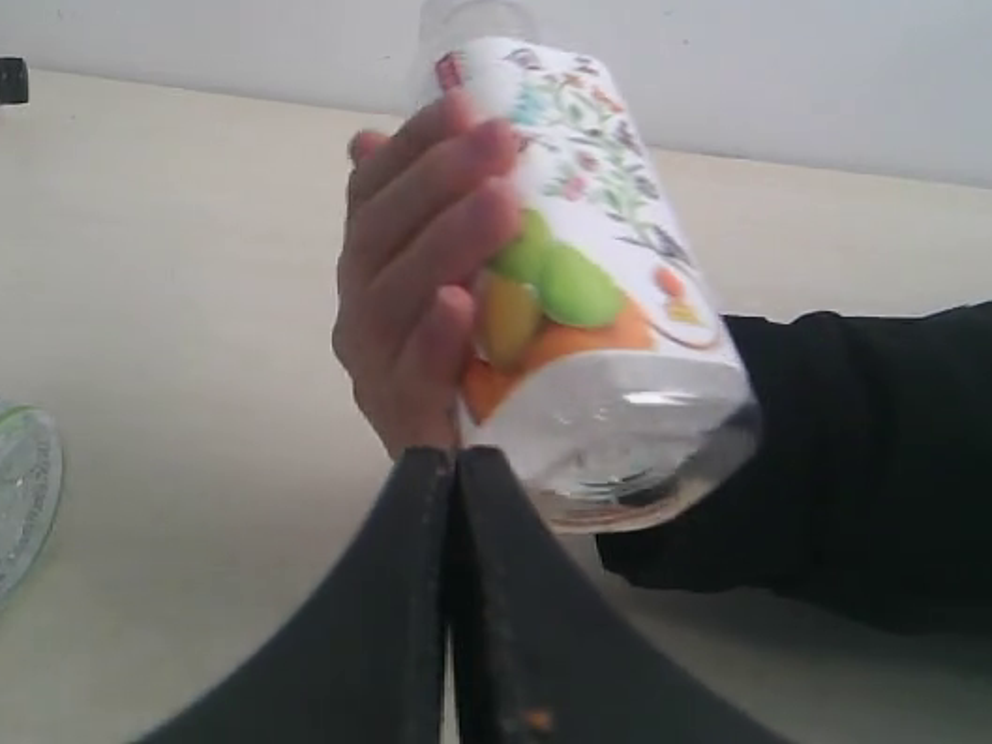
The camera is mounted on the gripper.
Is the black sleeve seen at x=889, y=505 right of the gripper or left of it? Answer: right
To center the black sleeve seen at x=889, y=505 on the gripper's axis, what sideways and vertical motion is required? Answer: right: 12.9 cm, down: 8.9 cm
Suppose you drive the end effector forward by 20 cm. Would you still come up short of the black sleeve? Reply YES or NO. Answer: NO
